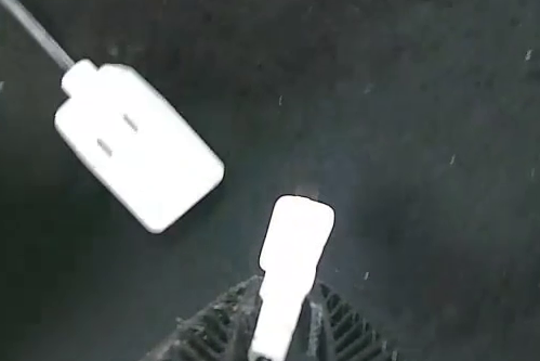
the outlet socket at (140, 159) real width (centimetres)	3.3
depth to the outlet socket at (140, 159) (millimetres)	155
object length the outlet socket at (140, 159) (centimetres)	5.7
